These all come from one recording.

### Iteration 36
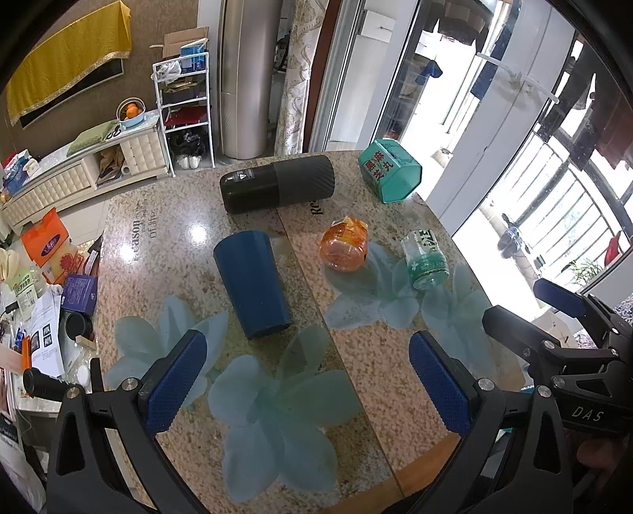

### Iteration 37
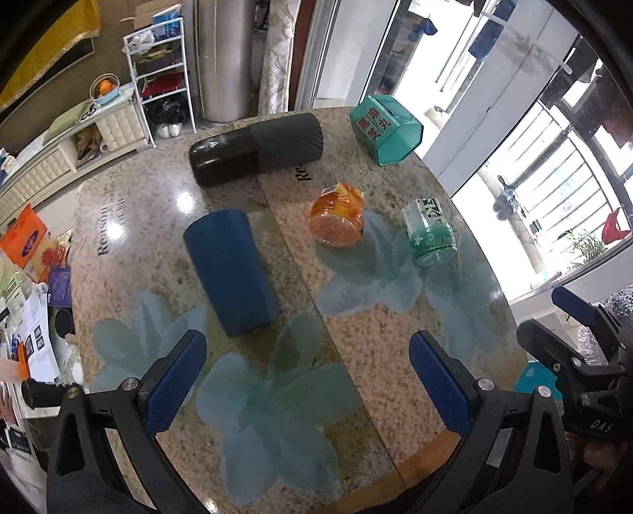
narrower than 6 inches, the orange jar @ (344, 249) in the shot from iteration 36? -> yes
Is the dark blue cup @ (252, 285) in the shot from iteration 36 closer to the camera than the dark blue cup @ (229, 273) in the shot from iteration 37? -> no
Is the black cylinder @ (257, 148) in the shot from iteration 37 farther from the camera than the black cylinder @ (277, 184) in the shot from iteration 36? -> no
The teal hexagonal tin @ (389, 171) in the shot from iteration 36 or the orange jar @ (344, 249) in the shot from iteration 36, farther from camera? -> the teal hexagonal tin
